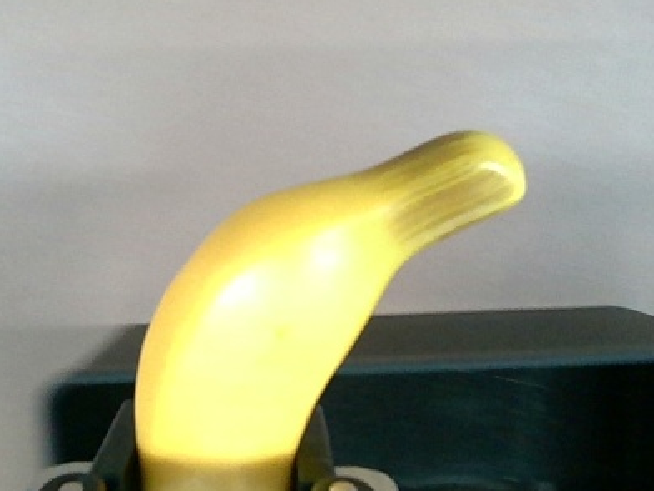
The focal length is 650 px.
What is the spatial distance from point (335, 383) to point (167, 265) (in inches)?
4.64

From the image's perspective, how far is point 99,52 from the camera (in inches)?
13.10

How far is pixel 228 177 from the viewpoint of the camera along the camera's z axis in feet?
1.155

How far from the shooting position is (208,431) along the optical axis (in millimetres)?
123

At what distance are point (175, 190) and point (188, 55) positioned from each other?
7.4 centimetres

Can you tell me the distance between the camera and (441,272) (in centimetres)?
37.4

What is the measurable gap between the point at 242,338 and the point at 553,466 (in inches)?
13.35

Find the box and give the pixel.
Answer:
[554,375]

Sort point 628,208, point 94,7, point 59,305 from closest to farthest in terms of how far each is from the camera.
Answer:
point 94,7, point 59,305, point 628,208

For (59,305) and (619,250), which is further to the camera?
(619,250)

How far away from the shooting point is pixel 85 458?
11.27 inches

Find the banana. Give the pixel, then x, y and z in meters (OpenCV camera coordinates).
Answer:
(292, 325), at (-0.007, 0.014, 0.118)

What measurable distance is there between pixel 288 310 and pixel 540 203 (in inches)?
11.33

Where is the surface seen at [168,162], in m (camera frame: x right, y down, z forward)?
(-0.087, -0.046, 0.347)

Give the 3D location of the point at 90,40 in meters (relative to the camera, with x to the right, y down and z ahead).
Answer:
(-0.127, -0.110, 0.331)

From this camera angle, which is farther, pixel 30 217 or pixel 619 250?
pixel 619 250

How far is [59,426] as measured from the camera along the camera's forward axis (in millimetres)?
259

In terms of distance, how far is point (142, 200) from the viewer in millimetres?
349

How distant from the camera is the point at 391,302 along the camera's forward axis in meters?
0.374
